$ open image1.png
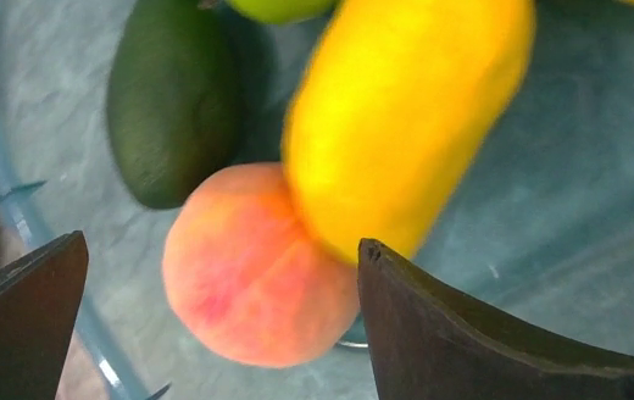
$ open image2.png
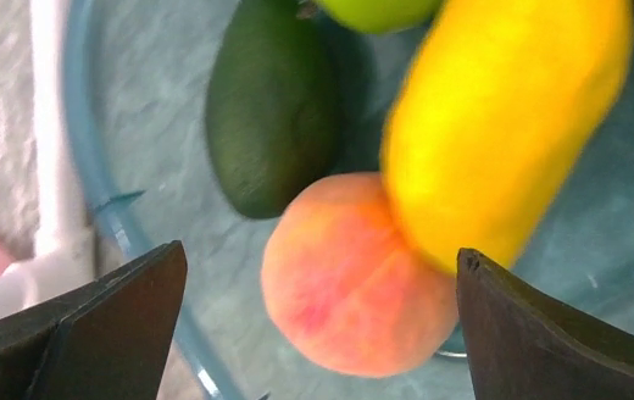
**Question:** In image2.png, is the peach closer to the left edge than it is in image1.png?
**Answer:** No.

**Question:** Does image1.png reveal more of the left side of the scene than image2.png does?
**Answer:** No.

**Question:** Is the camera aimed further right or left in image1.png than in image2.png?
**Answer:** Right.

